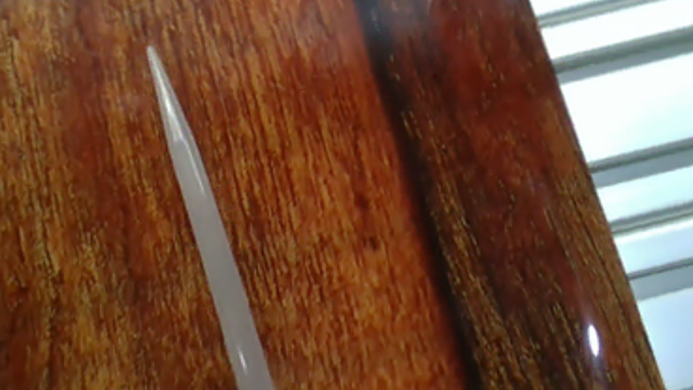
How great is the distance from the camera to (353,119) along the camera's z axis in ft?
0.96

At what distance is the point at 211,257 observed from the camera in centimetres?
27.7

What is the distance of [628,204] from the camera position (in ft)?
0.96

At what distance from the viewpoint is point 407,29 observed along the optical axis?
30.2 cm

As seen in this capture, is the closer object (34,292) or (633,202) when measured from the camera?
(34,292)

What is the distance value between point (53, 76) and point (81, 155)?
0.03 m

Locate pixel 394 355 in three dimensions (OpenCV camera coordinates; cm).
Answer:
(1.5, 5.1, 27.2)

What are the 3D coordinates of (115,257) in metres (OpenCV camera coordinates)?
(-0.076, 0.020, 0.276)

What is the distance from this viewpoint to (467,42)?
0.30 metres

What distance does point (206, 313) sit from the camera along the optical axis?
0.27 meters

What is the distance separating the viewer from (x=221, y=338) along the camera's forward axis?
0.27 m

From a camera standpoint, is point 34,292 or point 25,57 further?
point 25,57

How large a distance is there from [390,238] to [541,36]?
0.298ft

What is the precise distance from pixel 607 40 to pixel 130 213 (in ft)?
0.58

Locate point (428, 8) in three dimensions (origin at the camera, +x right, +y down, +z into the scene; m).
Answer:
(0.029, -0.066, 0.305)

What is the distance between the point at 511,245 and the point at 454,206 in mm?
22

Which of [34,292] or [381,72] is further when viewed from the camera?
[381,72]

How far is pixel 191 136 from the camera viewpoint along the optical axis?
288mm

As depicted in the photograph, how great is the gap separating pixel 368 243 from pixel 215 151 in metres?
0.06

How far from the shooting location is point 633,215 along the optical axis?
0.29 m

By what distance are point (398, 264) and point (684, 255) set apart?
95 mm
